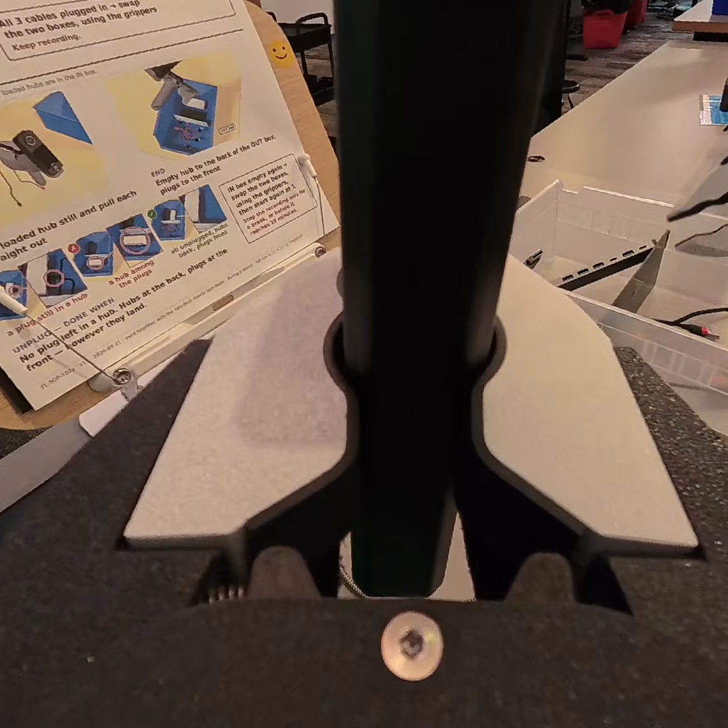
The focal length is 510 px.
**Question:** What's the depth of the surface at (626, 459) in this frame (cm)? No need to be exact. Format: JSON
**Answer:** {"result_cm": 7}

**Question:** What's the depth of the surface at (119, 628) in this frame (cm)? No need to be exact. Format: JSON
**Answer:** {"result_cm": 6}

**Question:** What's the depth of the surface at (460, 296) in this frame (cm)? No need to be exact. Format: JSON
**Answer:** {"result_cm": 7}

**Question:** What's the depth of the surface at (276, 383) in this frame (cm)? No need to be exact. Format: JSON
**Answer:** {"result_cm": 9}

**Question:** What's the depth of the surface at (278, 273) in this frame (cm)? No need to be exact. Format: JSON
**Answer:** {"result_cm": 45}

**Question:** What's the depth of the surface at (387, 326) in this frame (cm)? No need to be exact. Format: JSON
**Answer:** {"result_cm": 7}

